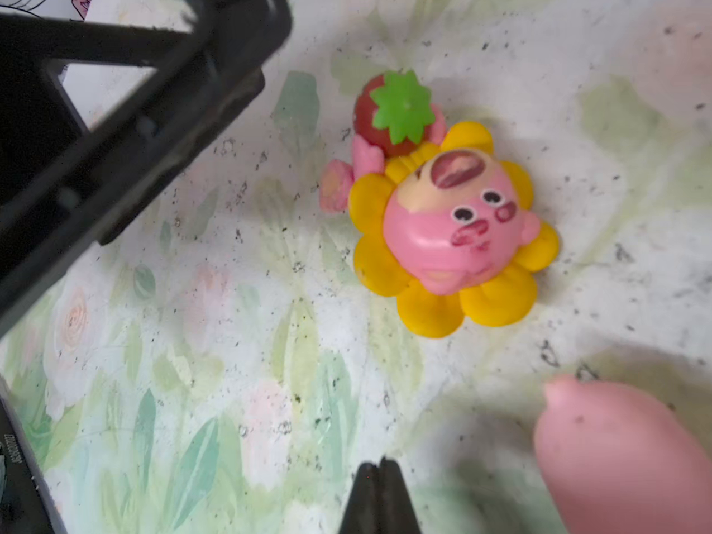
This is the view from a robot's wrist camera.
Q1. How far is the spot at (617, 10) from where the picture was taken?
A1. roughly 0.105 meters

Q2. I'd like to know the distance between the spot at (679, 392) and the spot at (242, 429).
A2. roughly 0.154 meters

Q3. The spot at (361, 162) or the spot at (242, 429), which one's closer?
A3. the spot at (361, 162)

Q4. Determine whether the spot at (111, 344) or the spot at (232, 470) is closer to the camera.
A4. the spot at (232, 470)

Q5. Find the real distance, not the image one, between the spot at (406, 3) and the spot at (617, 10).
A5. roughly 0.084 meters

Q6. How far back from the lens is the spot at (679, 392)?
A6. roughly 0.080 meters

